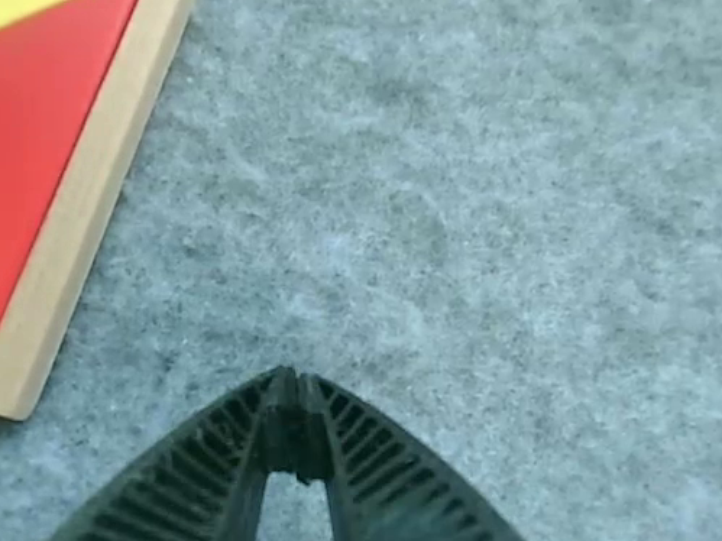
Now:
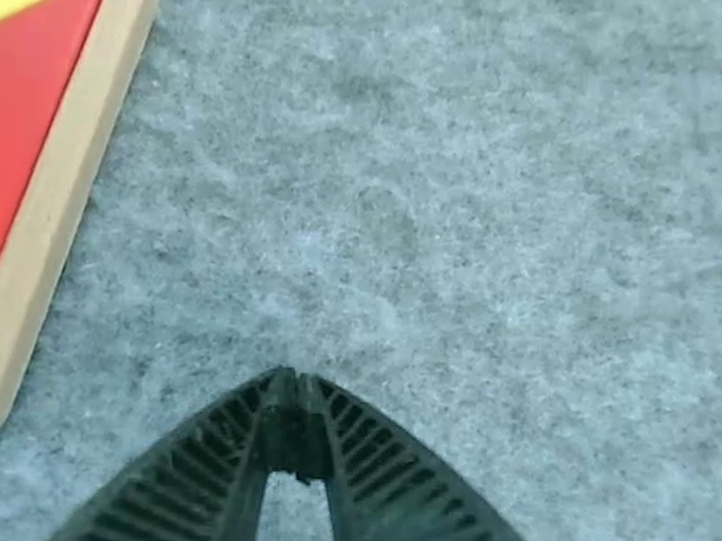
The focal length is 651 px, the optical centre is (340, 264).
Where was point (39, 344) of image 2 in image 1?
[67, 337]
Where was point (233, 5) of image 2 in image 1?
[269, 4]
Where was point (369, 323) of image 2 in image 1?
[396, 327]
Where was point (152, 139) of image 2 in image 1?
[185, 135]
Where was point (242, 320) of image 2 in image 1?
[269, 319]
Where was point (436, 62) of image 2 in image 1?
[470, 68]
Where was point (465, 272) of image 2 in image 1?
[493, 279]
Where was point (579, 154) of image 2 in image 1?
[611, 164]
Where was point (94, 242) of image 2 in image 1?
[124, 236]
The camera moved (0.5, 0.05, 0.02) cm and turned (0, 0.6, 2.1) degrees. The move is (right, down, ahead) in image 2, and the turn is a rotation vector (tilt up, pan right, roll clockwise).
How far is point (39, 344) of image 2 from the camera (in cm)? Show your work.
Same point in image 1: (67, 337)
Lens distortion: small
Without the rotation = (67, 337) rotated by (0, -0.6, -2.1) degrees = (62, 347)
Disparity in x = 62 - 39 = 23 px
Pixels from centre = 62 - 340 = -278 px
Depth = (focal length × move right - pixels from centre × move ahead) / disparity = (651 × 0.5 - (-278) × 0.02) / 23 = (325.5 - (-5.56)) / 23 = 331.06 / 23 = 14.4 cm
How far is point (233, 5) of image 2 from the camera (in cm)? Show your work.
Same point in image 1: (269, 4)
Lens distortion: small
Without the rotation = (269, 4) rotated by (0, -0.6, -2.1) degrees = (253, 7)
Disparity in x = 253 - 233 = 20 px
Pixels from centre = 253 - 340 = -87 px
Depth = (focal length × move right - pixels from centre × move ahead) / disparity = (651 × 0.5 - (-87) × 0.02) / 20 = (325.5 - (-1.74)) / 20 = 327.24 / 20 = 16.4 cm
